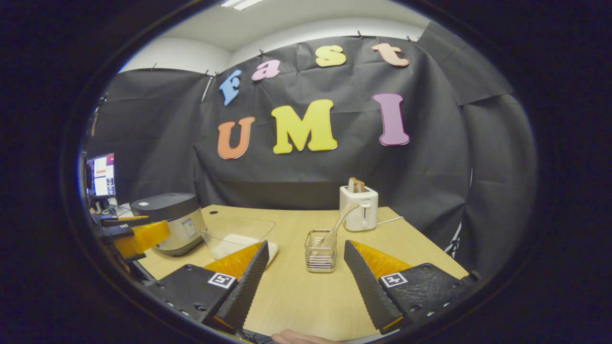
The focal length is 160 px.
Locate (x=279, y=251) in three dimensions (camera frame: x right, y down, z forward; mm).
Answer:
(-74, 230, 452)

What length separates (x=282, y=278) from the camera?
31.2 centimetres

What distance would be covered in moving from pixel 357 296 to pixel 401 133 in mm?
761

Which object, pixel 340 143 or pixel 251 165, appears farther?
pixel 251 165

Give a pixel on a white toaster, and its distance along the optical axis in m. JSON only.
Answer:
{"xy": [358, 214], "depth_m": 0.531}

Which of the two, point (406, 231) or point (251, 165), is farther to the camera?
point (251, 165)

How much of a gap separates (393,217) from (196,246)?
82.4 cm

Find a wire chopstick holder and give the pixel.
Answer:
[321, 257]

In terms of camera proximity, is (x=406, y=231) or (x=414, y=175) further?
(x=414, y=175)

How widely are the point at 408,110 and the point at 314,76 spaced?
56.2 cm

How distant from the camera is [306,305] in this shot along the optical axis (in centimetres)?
22.0

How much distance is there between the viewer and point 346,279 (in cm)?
29.5

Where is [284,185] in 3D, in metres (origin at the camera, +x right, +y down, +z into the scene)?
(-0.102, -0.005, 0.854)

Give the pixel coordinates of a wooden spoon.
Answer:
(338, 225)

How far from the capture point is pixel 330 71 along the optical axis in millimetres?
673

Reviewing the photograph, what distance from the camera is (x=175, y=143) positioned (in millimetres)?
860

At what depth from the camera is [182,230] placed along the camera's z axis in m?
0.357

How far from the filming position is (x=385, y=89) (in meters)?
0.591

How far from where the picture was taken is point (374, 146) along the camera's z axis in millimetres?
685

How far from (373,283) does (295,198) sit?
78.7cm

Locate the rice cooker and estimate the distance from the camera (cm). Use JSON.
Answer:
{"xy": [172, 222], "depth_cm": 32.3}
